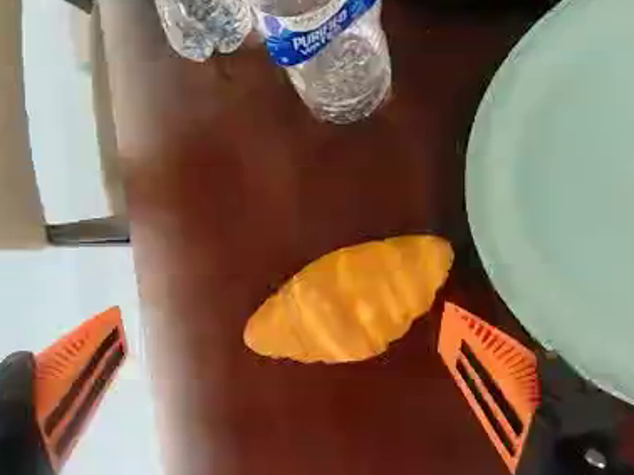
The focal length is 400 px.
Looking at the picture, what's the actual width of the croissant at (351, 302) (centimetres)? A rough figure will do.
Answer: My estimate is 7 cm.
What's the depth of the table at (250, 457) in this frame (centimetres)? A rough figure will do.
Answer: Around 28 cm.
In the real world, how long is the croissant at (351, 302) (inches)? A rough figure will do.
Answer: I'd say 5 in.
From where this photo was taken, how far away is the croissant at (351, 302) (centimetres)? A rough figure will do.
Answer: Roughly 23 cm from the viewpoint.
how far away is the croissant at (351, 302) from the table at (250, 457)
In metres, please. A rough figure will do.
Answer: Around 0.15 m.
